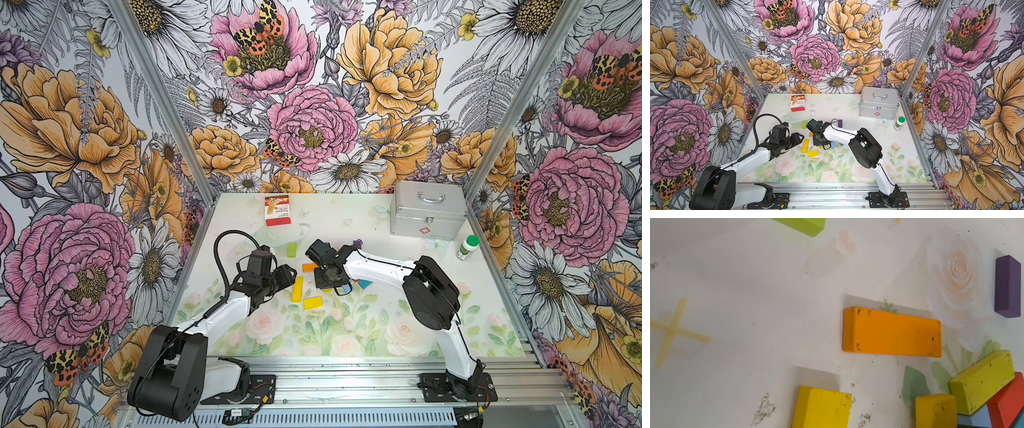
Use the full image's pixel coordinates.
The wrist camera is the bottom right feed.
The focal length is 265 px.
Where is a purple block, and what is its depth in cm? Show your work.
Position in the image: (1007, 285)
Edge pixels: (1007, 317), (1008, 255)
Apparent span = √((1008 - 1007)² + (317 - 255)²) = 62 px
True span ≈ 6.6 cm
Depth = focal length · true span / apparent span = 265 · 6.6 / 62 = 28.2 cm
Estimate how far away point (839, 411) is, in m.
0.155
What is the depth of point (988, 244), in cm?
30.0
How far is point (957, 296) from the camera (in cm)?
25.6
